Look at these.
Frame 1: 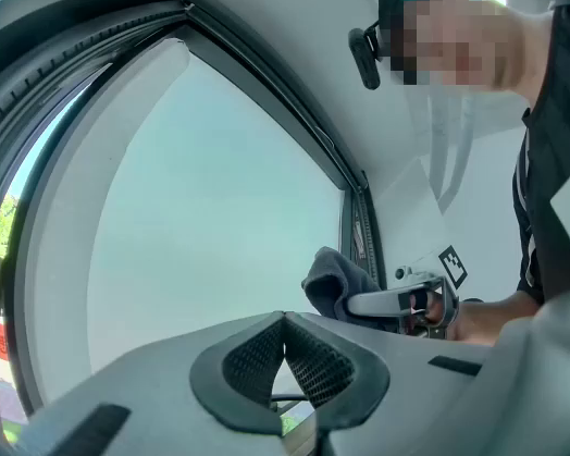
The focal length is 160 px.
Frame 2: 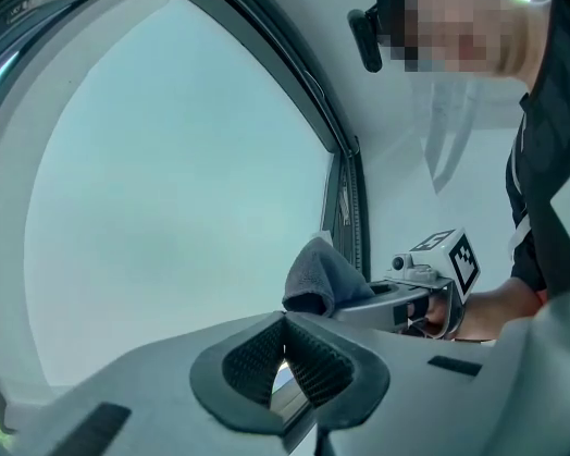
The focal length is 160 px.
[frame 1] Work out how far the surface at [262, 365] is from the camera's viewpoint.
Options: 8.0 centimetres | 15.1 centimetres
8.0 centimetres
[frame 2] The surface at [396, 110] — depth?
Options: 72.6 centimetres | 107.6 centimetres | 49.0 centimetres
49.0 centimetres
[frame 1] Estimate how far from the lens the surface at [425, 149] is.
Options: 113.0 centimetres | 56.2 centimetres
56.2 centimetres
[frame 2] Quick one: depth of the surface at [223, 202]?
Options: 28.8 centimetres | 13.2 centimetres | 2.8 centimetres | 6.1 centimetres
28.8 centimetres
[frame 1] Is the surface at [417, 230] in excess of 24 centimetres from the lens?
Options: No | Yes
Yes
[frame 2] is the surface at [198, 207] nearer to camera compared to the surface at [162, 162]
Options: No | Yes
No
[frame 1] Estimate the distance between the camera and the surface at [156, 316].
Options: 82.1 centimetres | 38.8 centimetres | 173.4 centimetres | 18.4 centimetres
18.4 centimetres
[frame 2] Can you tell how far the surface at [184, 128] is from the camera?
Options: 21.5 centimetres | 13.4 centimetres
21.5 centimetres
